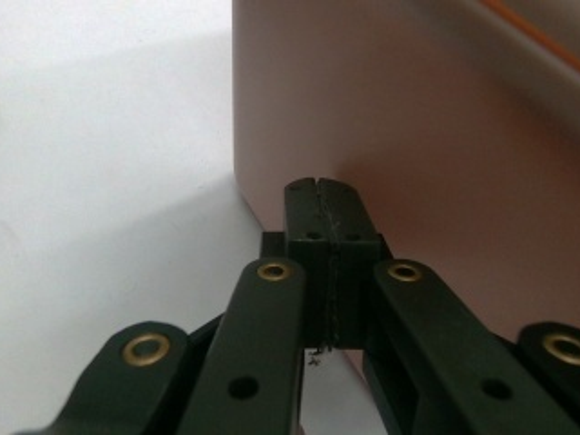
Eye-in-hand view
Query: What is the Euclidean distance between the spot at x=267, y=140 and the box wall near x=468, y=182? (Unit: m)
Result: About 0.08 m.
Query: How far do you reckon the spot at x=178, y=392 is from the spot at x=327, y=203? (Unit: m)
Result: About 0.06 m.
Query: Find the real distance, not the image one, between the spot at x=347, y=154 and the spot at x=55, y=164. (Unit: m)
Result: About 0.15 m.
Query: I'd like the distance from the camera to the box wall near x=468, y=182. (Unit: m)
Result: About 0.08 m.
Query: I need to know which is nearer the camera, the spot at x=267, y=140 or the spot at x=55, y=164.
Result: The spot at x=267, y=140.
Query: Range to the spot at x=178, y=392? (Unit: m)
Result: About 0.06 m.
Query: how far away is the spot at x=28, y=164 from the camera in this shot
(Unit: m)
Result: About 0.18 m.
